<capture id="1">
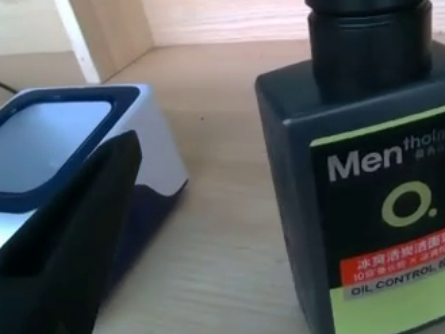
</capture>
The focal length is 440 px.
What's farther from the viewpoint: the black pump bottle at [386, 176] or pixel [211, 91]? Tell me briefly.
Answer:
The farther one is pixel [211, 91].
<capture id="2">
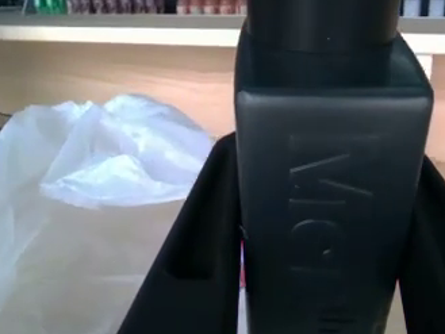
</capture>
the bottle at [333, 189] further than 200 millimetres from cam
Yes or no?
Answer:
no
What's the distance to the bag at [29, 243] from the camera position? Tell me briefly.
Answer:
That's 369 millimetres.
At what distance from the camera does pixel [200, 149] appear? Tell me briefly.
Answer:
Roughly 301 millimetres.
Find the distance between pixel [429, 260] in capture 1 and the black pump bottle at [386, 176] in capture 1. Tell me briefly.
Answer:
My estimate is 39 millimetres.
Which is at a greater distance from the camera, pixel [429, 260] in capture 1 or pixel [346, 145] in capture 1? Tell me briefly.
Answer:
Pixel [429, 260] in capture 1 sits farther back.
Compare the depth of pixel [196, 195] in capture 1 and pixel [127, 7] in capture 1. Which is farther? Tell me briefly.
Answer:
Farther: pixel [127, 7] in capture 1
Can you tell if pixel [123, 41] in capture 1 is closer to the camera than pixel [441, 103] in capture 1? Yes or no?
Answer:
no
